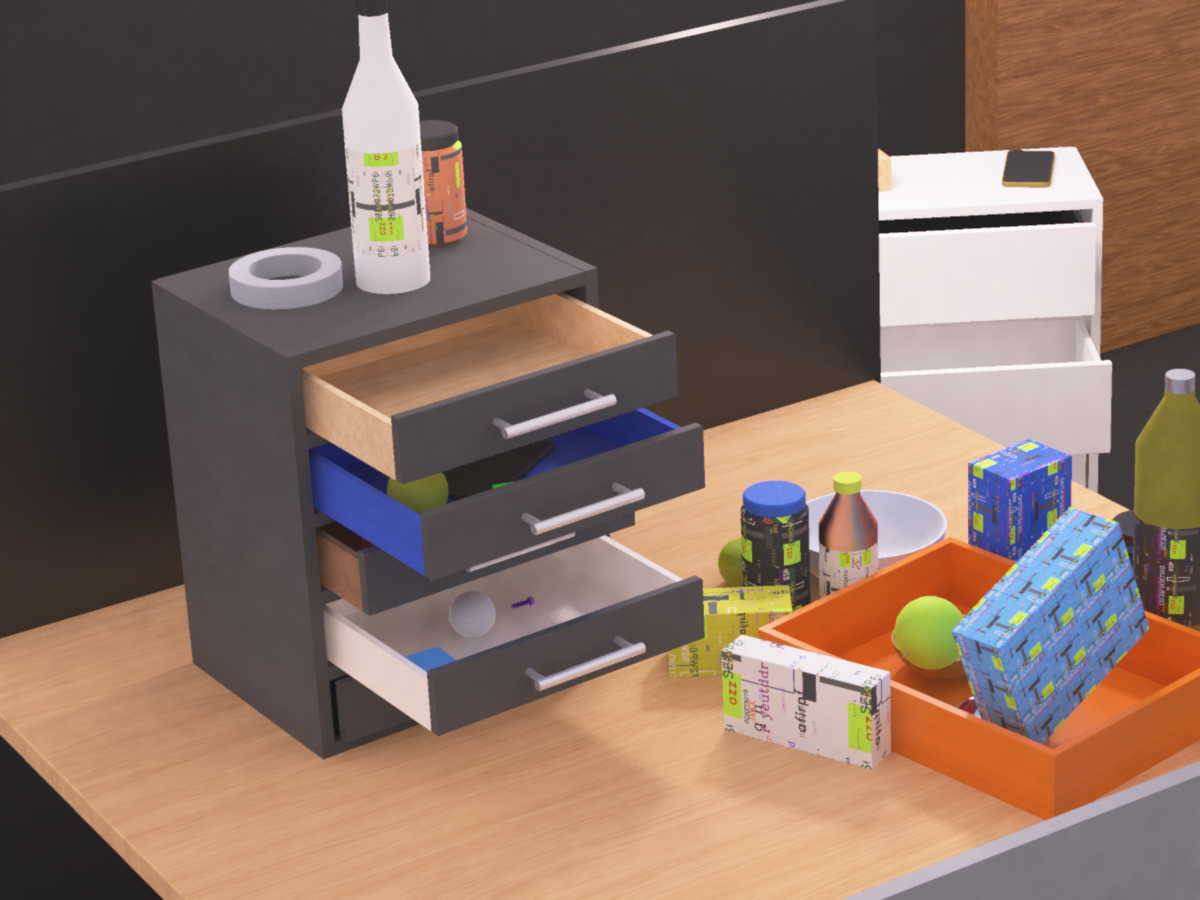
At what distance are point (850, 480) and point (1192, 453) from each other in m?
0.365

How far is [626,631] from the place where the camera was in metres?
3.243

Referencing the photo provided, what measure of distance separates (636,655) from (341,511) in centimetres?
33.4

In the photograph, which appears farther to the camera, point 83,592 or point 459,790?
point 83,592

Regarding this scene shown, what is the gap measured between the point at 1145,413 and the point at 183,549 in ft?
9.351

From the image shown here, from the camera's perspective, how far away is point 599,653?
3231mm

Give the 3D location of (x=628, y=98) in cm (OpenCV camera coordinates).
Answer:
(3.4, -41.6, 382.8)

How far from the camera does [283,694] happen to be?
3.359 meters

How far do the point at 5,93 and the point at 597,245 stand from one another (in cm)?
270.6

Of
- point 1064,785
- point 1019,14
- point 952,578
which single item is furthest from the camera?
point 1019,14

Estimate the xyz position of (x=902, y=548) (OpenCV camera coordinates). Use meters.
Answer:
(0.344, 0.112, 3.686)

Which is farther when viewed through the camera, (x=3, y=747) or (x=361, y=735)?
(x=3, y=747)

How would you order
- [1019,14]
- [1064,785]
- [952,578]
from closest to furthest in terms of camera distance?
[1064,785], [952,578], [1019,14]

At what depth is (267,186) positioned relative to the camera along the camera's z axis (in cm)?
360.5

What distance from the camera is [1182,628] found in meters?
3.338

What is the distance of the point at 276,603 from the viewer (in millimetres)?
3313

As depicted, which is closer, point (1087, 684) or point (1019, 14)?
point (1087, 684)

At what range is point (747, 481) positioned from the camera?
12.811ft

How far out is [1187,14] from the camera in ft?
19.762

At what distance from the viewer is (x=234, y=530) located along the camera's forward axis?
3.350 metres

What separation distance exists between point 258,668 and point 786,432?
0.907 meters

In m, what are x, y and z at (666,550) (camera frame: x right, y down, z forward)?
(0.077, 0.116, 3.739)

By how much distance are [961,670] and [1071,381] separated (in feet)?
4.115
